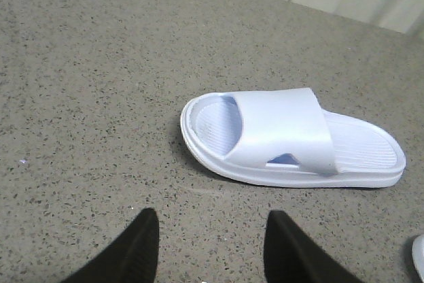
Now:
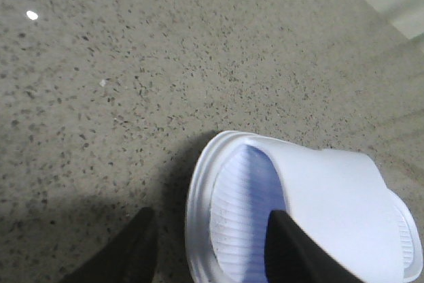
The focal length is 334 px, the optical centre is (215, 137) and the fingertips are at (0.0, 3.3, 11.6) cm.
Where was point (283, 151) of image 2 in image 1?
[242, 93]
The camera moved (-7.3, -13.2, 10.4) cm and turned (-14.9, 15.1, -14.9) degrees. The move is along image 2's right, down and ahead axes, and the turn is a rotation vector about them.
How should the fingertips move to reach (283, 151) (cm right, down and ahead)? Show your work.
Same point in image 1: (242, 93)
Lens distortion: small
Without the rotation = (242, 93) rotated by (14.9, -15.1, 14.9) degrees = (176, -4)
Disparity in y = -4 − 151 = -155 px
Pixels from centre = -4 − 137 = -141 px
Depth = (focal length × move down − pixels from centre × move ahead) ÷ disparity = (334 × (-13.2) − (-141) × 10.4) ÷ (-155) = (-4408.8 − (-1466.4)) ÷ (-155) = -2942.4 ÷ (-155) = 19.0 cm
Right of the camera = (x − centre x) × depth ÷ focal length = (283 − 215) × 19.0 ÷ 334 = 3.9 cm
Down from the camera = (y − centre y) × depth ÷ focal length = (151 − 137) × 19.0 ÷ 334 = 0.8 cm
Offset = (right, down, depth) − fingertips = (3.9, 0.8, 19.0) − (0.0, 3.3, 11.6) = (3.9, -2.5, 7.4) cm
Between the fingers? no
